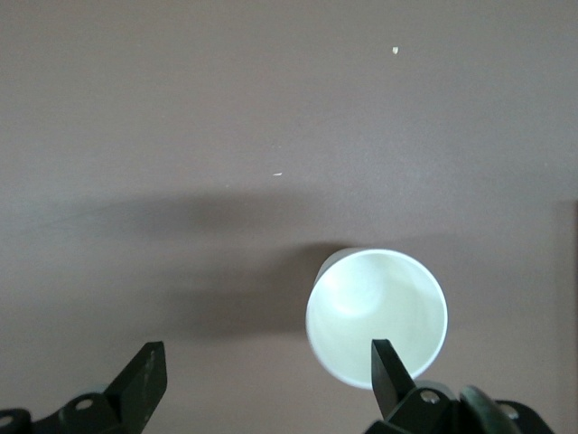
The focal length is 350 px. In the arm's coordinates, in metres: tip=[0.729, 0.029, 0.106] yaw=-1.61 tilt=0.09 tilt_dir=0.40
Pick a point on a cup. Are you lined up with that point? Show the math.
Cup: pixel (377, 316)
Where the gripper would land: (281, 289)
Gap right in the picture ≈ 0.072 m
Gap up in the picture ≈ -0.018 m
Picture right, in the arm's axes = (cos(yaw), sin(yaw)) = (cos(-1.61), sin(-1.61)) = (-0.039, -0.999)
Picture up, in the arm's axes = (-sin(yaw), cos(yaw)) = (0.999, -0.039)
Move = gap right × picture right + gap up × picture up = 0.072 × (-0.039, -0.999) + (-0.018) × (0.999, -0.039) = (-0.021, -0.071) m
New position = tip + move = (0.729, 0.029) + (-0.021, -0.071) = (0.708, -0.042) m
Distance to move = √((-0.021)² + (-0.071)²) = 0.074 m
Lined up (within 0.02 m)? 0.074 ≥ 0.02, so no
